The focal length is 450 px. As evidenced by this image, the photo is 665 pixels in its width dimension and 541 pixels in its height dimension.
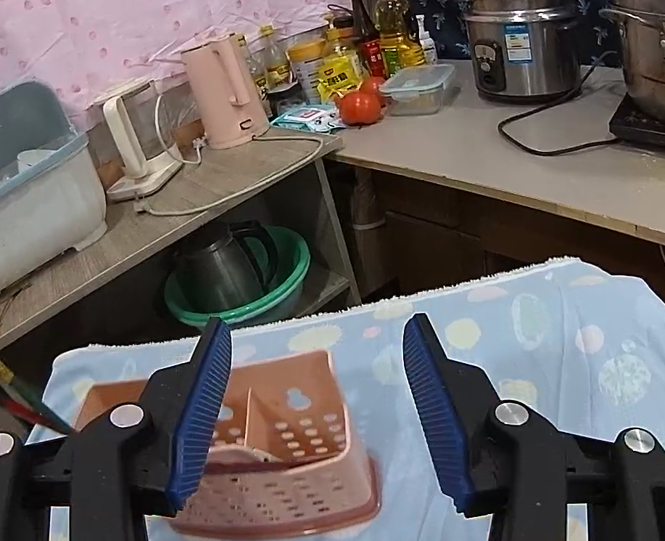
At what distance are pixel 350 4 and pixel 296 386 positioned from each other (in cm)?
117.0

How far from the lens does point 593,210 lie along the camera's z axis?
0.497 m

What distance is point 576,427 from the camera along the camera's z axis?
31.3cm

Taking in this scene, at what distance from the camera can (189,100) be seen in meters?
0.994

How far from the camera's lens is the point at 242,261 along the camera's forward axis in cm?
93.6

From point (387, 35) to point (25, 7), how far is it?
0.853m

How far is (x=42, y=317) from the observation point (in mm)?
581

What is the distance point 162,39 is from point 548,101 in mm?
867

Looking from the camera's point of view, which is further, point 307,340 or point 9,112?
point 9,112

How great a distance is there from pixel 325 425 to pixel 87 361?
1.183 feet

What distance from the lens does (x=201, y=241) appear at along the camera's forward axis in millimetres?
908

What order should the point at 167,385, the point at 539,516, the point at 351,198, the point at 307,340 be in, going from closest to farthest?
the point at 539,516 → the point at 167,385 → the point at 307,340 → the point at 351,198

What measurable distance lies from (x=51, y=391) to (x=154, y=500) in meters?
0.556

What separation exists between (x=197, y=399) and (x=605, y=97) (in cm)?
97.5

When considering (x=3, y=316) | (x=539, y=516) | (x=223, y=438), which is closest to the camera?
(x=539, y=516)

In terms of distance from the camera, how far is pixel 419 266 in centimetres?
106.7

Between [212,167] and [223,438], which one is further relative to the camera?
[212,167]

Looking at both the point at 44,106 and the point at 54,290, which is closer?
the point at 54,290

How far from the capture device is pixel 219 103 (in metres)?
0.901

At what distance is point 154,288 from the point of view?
103.8cm

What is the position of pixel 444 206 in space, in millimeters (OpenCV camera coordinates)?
(224, -124, 871)

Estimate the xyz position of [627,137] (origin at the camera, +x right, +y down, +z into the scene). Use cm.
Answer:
(46.4, -19.1, 56.9)

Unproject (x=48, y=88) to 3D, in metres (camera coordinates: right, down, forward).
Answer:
(-0.526, -0.322, 0.662)
